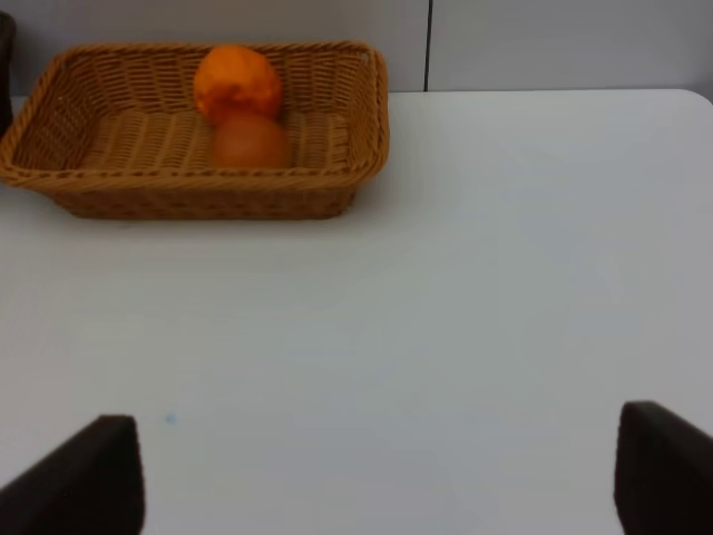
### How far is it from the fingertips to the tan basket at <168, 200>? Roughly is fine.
about 0.43 m

